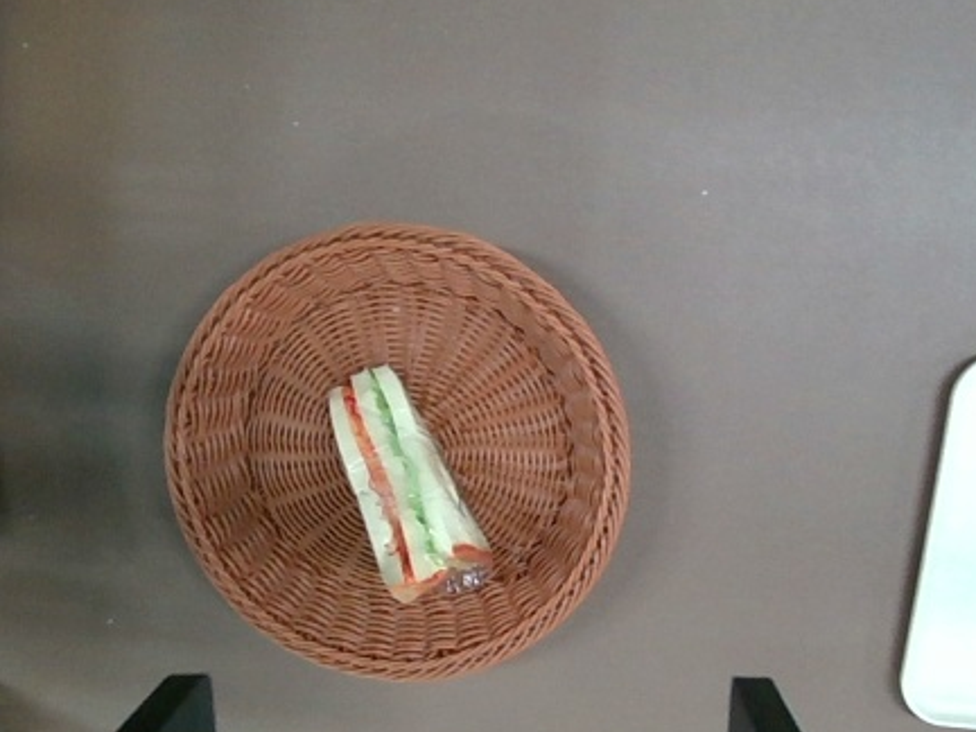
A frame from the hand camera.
The range from the camera to the basket near (509, 380) is 57cm.
